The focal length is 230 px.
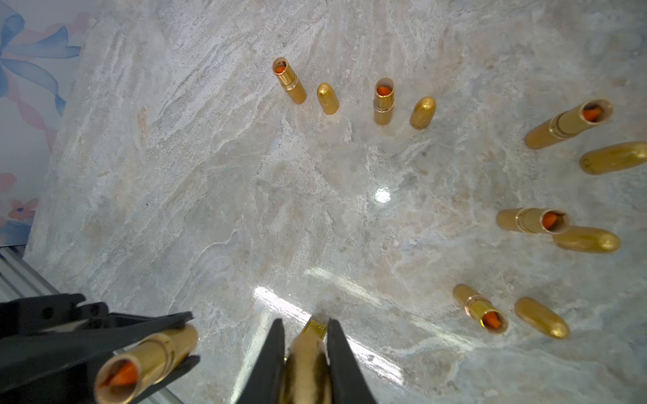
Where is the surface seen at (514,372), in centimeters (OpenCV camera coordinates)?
(18.4, 14.2, 20.2)

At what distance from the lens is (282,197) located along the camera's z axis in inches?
10.82

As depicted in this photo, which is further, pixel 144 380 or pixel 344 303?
pixel 344 303

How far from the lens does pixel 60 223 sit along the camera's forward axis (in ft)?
1.300

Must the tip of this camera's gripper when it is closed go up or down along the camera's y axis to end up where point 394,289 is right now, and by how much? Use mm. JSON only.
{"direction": "down", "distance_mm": 33}

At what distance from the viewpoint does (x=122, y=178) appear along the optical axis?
0.356 meters

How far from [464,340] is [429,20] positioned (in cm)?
30.3

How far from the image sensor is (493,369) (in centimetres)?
20.6

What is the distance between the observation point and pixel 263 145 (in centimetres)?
28.6

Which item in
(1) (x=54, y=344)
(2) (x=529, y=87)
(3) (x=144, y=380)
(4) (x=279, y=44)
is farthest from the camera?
(4) (x=279, y=44)

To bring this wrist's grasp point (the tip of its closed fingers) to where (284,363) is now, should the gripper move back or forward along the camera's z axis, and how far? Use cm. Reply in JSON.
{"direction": "back", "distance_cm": 1.7}

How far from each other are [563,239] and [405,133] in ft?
0.511

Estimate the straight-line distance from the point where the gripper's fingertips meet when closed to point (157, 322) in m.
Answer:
0.086

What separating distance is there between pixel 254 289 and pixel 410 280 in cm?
17.9

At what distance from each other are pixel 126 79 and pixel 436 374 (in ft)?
1.835

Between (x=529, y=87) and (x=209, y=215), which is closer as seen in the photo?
(x=529, y=87)

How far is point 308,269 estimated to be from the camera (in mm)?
260

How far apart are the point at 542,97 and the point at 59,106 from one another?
2.468 feet

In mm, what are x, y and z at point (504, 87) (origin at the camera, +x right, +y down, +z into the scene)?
(186, -102, 215)

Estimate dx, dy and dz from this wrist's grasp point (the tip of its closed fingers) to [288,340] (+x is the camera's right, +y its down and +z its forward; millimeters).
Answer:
(-25, 99, 168)

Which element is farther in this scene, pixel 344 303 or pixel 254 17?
pixel 254 17

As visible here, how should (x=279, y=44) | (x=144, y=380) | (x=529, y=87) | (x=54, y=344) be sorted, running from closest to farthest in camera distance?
(x=144, y=380)
(x=54, y=344)
(x=529, y=87)
(x=279, y=44)

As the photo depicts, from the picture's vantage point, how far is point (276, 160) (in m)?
0.280

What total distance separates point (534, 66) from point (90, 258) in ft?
2.040

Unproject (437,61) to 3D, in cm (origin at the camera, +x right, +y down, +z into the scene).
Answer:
(13.3, -13.6, 23.3)

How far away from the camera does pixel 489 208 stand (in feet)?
0.701

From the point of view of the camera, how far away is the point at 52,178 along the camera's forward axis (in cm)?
41.0
